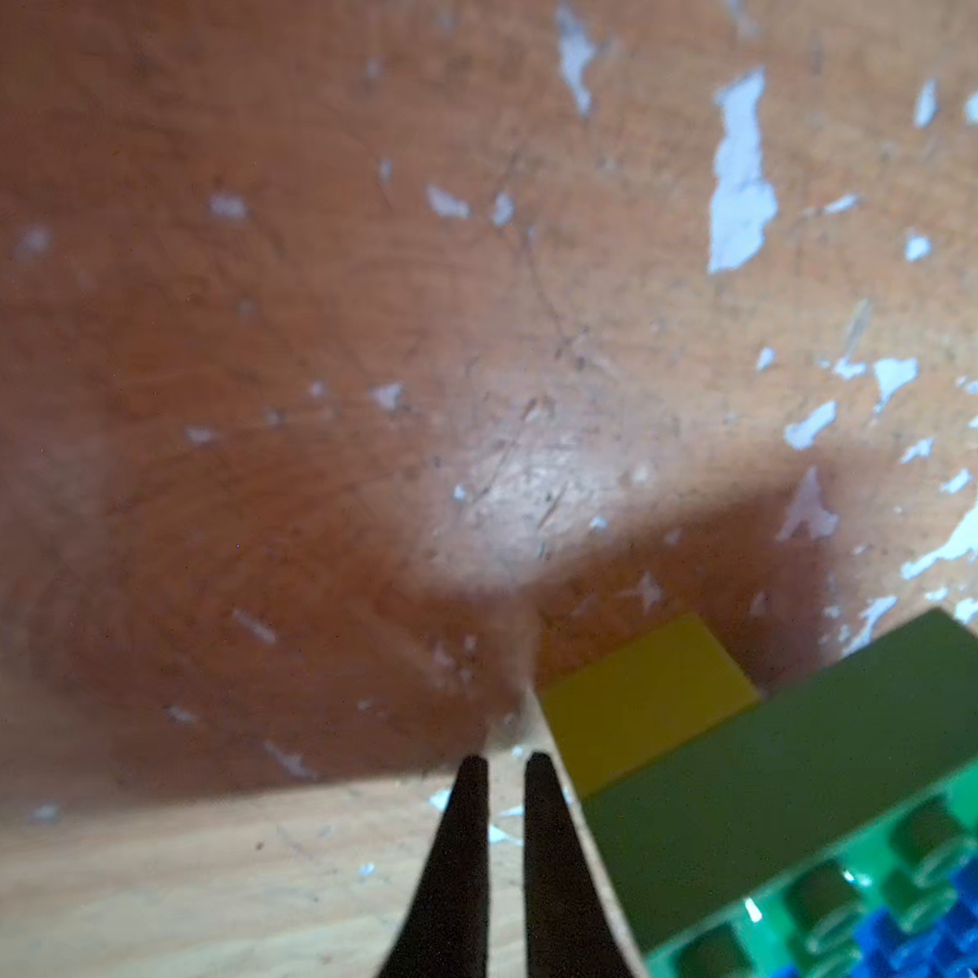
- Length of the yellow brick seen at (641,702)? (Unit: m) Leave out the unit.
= 0.033
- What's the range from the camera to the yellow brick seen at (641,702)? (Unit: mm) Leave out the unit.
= 92
